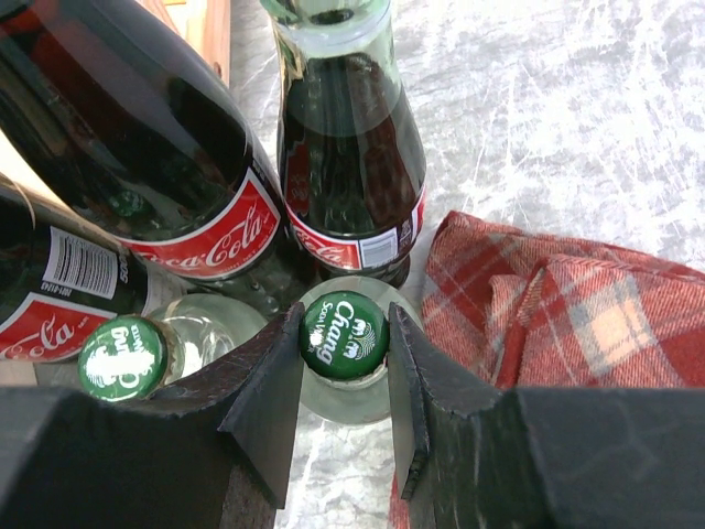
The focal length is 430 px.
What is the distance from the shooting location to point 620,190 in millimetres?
314

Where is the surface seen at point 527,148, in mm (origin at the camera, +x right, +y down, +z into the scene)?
(125, -86, 326)

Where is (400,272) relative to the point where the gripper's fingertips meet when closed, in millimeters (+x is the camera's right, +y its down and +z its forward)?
(28, -12, 104)

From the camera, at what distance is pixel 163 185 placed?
0.12 meters

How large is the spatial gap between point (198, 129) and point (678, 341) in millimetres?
274

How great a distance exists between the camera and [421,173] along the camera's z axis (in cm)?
15.6

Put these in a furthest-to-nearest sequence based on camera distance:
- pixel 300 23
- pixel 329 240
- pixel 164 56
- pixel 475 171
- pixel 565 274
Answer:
pixel 475 171 → pixel 565 274 → pixel 329 240 → pixel 164 56 → pixel 300 23

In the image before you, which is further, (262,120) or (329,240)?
(262,120)

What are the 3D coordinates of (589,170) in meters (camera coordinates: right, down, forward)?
(0.170, -0.068, 0.319)

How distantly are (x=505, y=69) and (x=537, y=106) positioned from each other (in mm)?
40

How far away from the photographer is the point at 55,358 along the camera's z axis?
0.546ft

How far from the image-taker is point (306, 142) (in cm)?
12.3

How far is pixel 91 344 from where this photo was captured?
0.13m

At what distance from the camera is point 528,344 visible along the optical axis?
0.25 meters

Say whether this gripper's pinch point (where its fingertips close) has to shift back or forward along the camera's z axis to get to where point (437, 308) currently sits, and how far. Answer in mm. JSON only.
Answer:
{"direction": "forward", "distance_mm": 135}

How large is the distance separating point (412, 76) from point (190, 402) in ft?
1.16

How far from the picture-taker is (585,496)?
0.095 feet

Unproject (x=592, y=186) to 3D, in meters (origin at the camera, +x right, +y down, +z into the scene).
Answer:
(0.170, -0.055, 0.316)

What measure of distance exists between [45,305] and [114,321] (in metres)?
0.03

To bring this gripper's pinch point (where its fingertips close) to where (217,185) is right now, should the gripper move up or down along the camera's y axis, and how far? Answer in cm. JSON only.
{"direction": "up", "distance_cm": 4.2}

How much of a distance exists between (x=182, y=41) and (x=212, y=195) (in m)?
0.04

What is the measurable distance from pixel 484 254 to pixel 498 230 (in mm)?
18

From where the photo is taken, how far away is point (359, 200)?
0.14 m

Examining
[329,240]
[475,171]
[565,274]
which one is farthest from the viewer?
[475,171]

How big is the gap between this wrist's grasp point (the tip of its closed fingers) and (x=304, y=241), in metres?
0.05

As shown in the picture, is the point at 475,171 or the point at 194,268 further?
the point at 475,171

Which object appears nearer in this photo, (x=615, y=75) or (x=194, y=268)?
(x=194, y=268)
